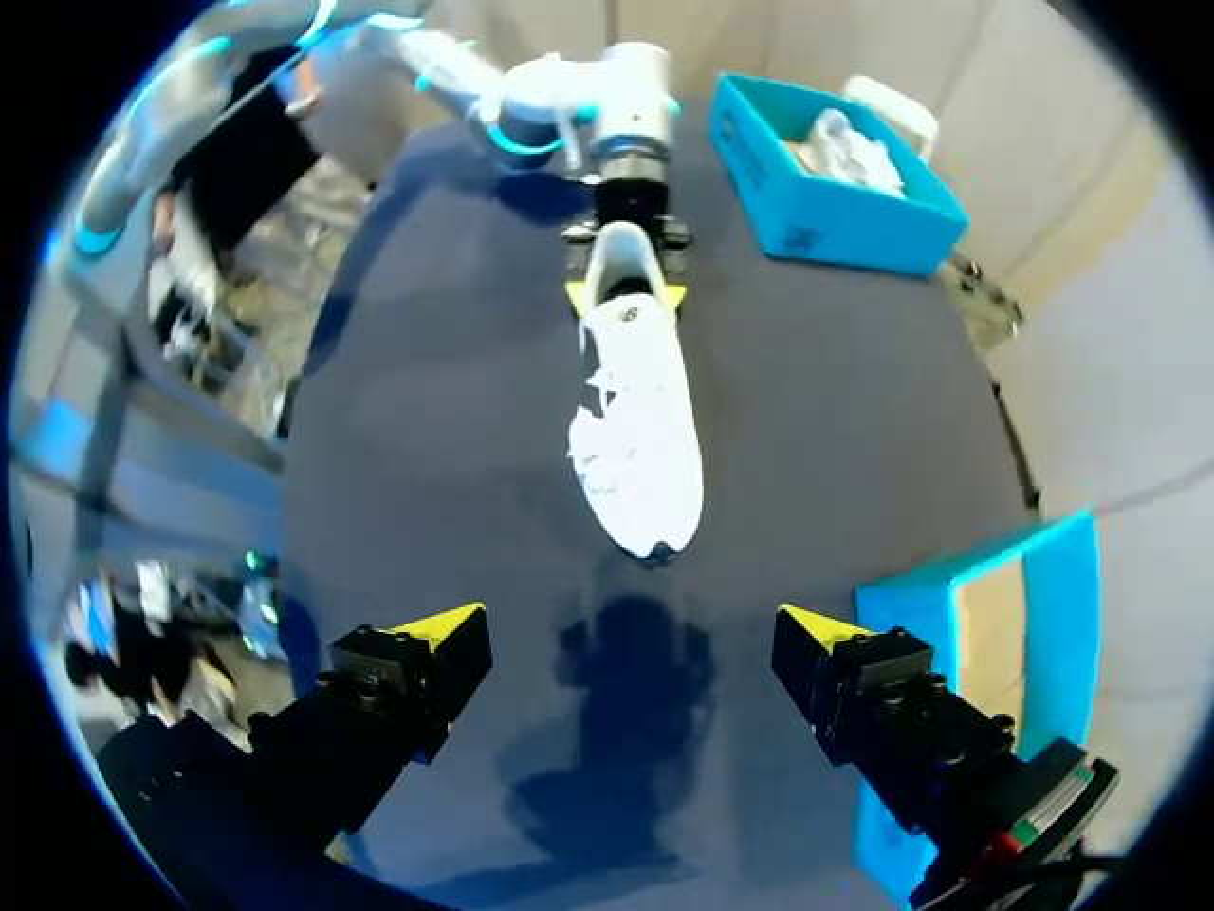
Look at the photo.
* **the shoe at pixel (634, 446) width (real):** 9.0 cm
* **the shoebox at pixel (807, 217) depth (from camera):** 37.1 cm
* **straight-line distance the shoe at pixel (634, 446) to the shoebox at pixel (807, 217):** 35.2 cm
